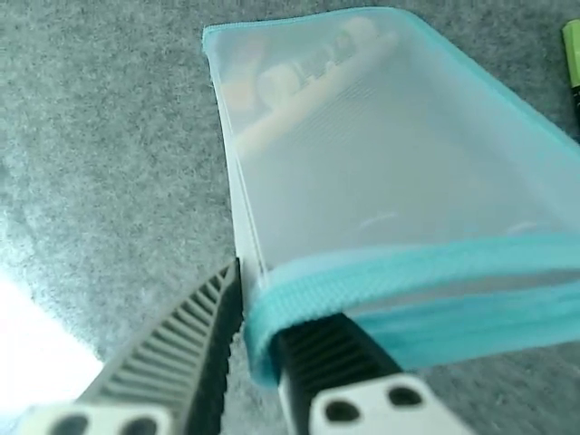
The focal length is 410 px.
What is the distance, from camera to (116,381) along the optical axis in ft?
0.271

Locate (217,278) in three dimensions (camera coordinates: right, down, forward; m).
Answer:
(-0.022, 0.017, 0.123)

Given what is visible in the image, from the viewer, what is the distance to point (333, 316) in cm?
10.5

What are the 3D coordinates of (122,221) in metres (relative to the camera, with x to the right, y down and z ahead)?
(-0.101, 0.001, 0.249)

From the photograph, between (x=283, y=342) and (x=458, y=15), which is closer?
(x=283, y=342)

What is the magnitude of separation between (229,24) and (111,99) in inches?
3.34

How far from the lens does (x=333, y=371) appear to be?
0.087 m

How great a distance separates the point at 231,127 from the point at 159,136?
0.169 feet

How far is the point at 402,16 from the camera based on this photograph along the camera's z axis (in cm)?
25.1

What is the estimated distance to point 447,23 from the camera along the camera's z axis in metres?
0.244

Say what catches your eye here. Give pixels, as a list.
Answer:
- pouch [381,181]

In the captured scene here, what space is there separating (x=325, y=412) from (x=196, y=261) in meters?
0.187

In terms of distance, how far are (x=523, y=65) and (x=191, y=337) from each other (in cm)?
24.8

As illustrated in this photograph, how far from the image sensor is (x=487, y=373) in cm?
24.7

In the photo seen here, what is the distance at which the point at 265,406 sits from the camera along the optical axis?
24.8 cm

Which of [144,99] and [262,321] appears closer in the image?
[262,321]

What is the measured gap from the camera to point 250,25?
9.73 inches
